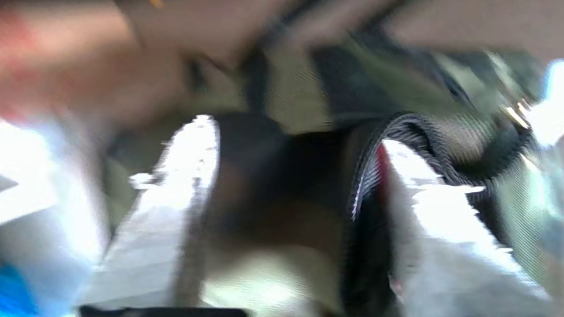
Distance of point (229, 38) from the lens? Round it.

43 cm

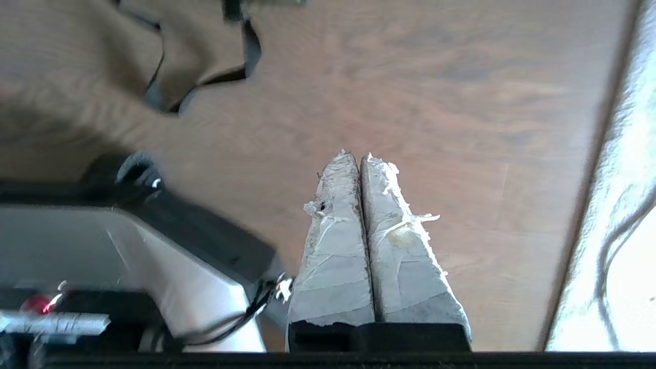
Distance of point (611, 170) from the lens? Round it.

56 cm

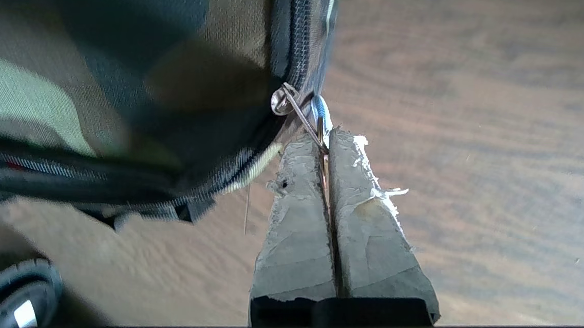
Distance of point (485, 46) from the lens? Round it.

24 cm

